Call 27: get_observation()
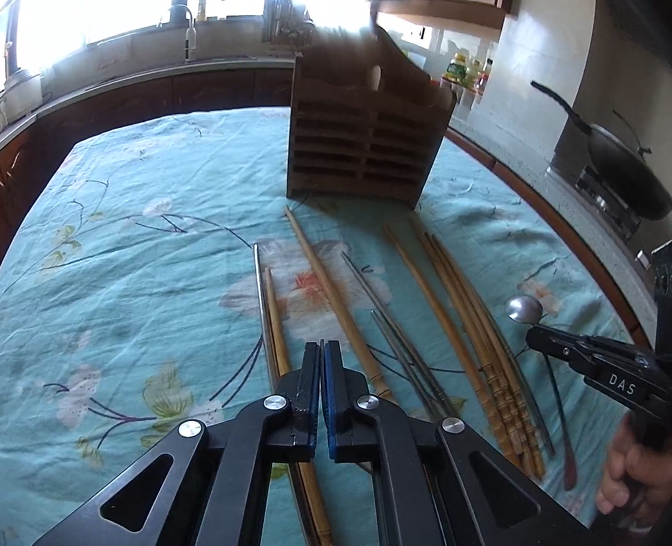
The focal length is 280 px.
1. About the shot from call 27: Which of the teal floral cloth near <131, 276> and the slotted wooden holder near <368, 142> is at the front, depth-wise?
The teal floral cloth
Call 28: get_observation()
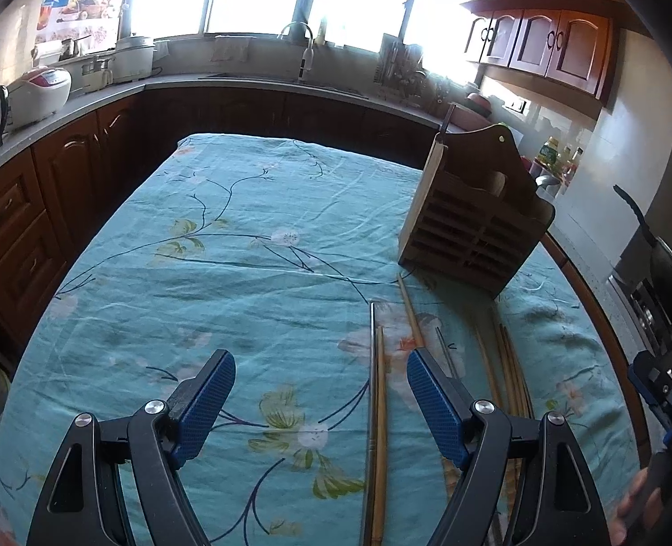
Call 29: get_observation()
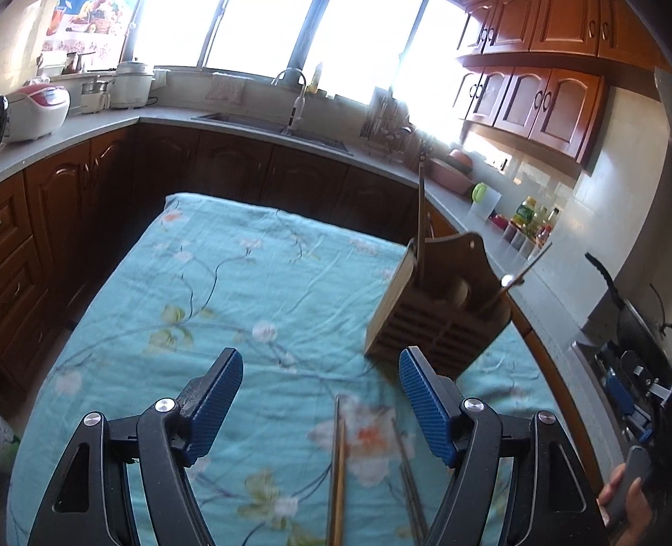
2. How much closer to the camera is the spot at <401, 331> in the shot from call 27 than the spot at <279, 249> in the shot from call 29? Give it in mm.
287 millimetres
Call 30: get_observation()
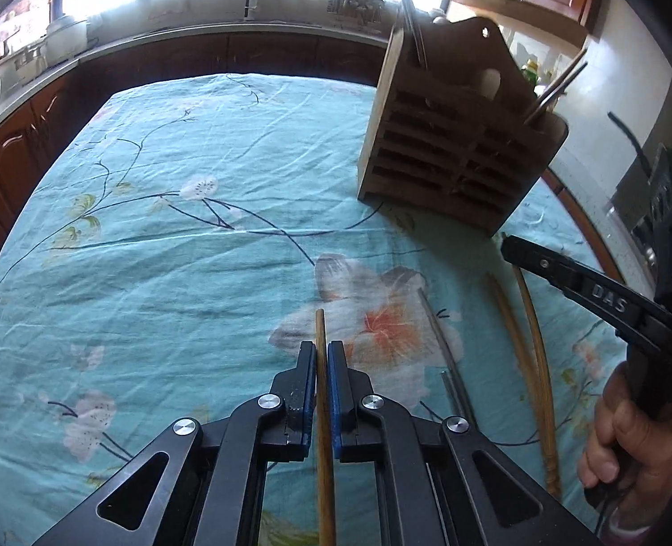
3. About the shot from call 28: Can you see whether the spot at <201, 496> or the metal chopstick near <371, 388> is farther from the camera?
The metal chopstick near <371, 388>
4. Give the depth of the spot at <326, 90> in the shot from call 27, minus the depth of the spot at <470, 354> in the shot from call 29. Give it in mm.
-125 millimetres
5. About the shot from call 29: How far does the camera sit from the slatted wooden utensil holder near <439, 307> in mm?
283 millimetres
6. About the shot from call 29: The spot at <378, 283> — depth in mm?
483 millimetres
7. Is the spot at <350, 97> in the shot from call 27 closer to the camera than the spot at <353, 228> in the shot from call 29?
Yes
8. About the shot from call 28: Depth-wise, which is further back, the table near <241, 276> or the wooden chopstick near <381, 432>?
The table
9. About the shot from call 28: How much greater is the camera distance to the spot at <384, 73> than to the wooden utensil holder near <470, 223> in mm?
962 millimetres
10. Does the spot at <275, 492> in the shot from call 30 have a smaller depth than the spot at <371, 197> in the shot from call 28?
Yes
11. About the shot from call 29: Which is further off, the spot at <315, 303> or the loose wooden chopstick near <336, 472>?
The spot at <315, 303>
